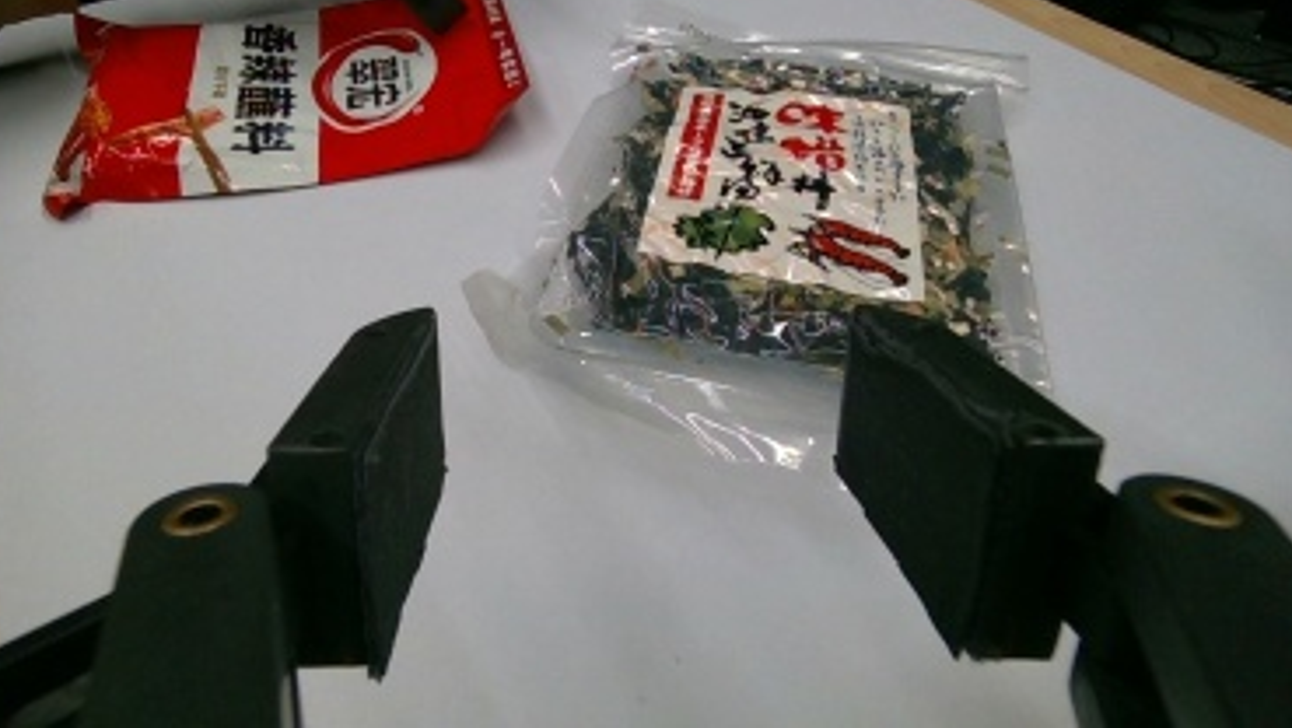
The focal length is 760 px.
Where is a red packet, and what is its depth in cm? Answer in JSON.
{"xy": [327, 96], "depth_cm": 37.6}
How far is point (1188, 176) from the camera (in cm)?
31.8
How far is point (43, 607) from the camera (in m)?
0.209
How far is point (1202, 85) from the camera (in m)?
0.390
